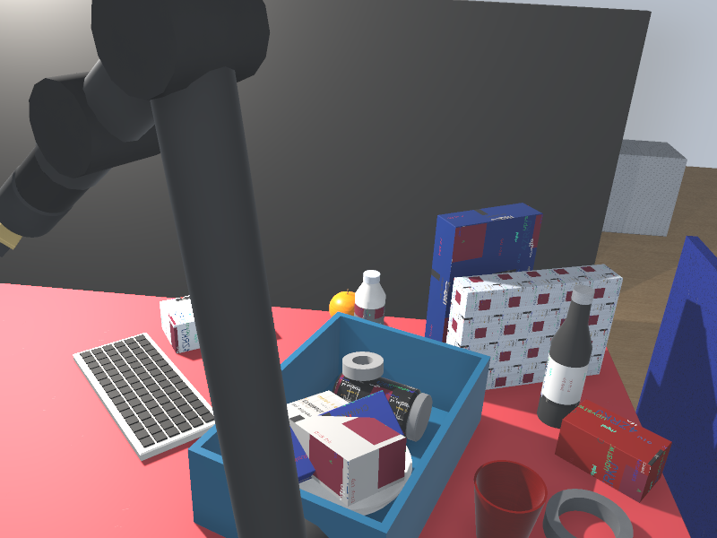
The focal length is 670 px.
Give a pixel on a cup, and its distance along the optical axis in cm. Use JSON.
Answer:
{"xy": [508, 494], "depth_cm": 86.7}

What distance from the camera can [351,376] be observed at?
99.6cm

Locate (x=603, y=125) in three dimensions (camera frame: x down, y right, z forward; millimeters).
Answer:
(-278, 477, 1309)

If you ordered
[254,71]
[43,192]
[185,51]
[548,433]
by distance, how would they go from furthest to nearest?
[548,433] > [43,192] > [254,71] > [185,51]

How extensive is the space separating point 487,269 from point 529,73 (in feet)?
1.38

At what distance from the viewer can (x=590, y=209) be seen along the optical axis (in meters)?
1.39

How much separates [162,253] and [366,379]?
72.4cm

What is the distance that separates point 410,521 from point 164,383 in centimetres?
48.8

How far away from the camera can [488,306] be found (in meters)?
1.05

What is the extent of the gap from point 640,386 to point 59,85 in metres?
2.52

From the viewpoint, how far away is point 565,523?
0.88 m

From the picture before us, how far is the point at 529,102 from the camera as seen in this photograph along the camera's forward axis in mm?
1302

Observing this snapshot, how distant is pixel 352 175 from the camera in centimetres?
139.9

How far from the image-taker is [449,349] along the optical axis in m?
1.02

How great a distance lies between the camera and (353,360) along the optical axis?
1.03m

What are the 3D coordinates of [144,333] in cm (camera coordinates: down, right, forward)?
(11.6, -38.7, 121.6)

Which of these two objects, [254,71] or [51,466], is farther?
[51,466]

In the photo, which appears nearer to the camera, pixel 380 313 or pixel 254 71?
pixel 254 71

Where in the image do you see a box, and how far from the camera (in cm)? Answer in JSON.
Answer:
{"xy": [528, 317], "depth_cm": 108.8}
